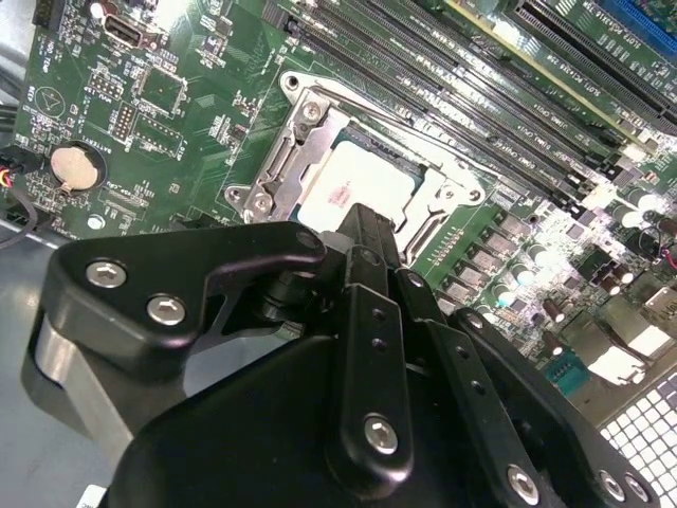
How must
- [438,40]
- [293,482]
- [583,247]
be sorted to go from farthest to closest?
[583,247]
[438,40]
[293,482]

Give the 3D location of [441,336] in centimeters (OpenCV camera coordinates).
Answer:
(2.5, 2.0, 9.9)

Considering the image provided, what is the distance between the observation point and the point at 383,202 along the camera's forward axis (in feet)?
0.62

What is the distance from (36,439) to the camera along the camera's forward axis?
0.21 metres

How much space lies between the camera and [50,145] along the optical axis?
0.609 feet

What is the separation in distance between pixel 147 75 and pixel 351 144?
0.09 meters

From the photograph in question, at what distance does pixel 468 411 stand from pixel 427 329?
2.6 centimetres

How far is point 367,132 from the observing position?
0.18m

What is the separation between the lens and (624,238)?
0.20m

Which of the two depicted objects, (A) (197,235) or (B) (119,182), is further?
(B) (119,182)

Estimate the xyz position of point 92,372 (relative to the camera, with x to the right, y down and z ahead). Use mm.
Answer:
(-40, 20, 68)

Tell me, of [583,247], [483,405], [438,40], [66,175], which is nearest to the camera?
[483,405]

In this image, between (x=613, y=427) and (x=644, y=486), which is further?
(x=613, y=427)

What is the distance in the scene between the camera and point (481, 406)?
8.0 cm

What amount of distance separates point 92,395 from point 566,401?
103 millimetres

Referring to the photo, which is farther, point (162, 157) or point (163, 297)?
point (162, 157)

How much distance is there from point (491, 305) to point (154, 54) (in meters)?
0.20

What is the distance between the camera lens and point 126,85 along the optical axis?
0.17 metres

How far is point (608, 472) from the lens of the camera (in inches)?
3.26

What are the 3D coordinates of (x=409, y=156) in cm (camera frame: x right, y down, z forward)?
(3.2, -4.1, 18.2)

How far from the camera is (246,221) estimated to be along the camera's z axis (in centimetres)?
19.9

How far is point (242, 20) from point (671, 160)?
19.4 cm

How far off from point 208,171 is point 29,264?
0.09 metres
